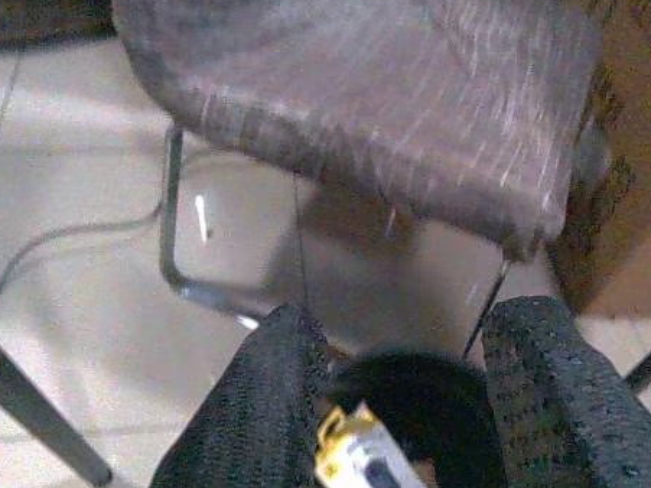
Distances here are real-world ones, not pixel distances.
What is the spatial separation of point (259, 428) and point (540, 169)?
54.1cm

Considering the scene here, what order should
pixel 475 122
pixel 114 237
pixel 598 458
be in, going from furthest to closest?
pixel 114 237 > pixel 475 122 > pixel 598 458

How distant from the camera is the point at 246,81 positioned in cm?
60.4

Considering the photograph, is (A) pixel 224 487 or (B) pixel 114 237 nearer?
(A) pixel 224 487

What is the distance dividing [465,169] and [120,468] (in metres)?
0.566

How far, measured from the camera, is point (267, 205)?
3.346ft

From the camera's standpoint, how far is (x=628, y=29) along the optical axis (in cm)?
81.7

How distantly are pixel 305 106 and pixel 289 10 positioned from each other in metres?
0.171

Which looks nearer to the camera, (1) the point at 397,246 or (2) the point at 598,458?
(2) the point at 598,458

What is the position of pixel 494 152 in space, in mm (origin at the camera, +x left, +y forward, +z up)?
(-161, 559, 87)

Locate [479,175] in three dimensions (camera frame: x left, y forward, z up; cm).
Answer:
(-14.3, 54.1, 6.2)

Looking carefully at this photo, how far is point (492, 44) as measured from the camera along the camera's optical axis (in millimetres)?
674

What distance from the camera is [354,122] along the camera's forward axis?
0.572m

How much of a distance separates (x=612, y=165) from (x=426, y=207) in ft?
1.421

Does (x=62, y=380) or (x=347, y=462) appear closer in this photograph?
(x=347, y=462)

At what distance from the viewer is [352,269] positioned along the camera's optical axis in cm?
95.8

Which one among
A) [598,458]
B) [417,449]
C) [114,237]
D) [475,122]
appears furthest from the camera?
[114,237]

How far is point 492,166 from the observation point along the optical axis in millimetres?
548

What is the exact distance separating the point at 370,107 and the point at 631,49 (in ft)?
1.500

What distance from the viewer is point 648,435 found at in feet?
0.208

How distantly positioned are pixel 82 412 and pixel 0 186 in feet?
1.421

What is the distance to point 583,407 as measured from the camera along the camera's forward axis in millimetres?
67

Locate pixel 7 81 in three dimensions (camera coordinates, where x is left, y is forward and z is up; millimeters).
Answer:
(593, 1147, 302)
